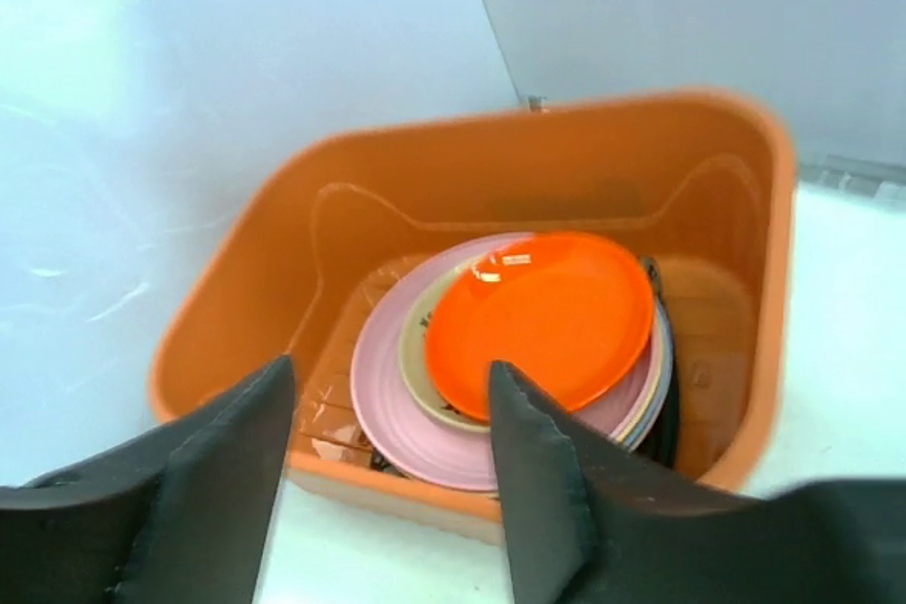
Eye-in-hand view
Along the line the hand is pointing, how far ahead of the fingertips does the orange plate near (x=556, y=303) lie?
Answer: 7.5 in
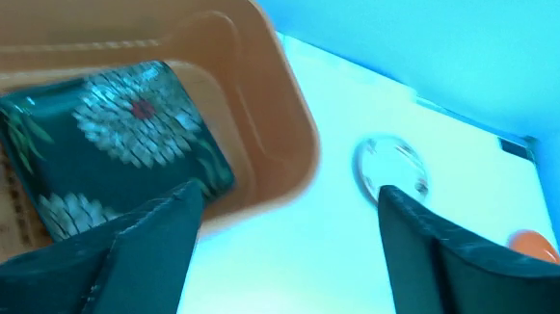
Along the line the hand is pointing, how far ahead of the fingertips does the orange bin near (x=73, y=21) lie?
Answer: 10.9 in
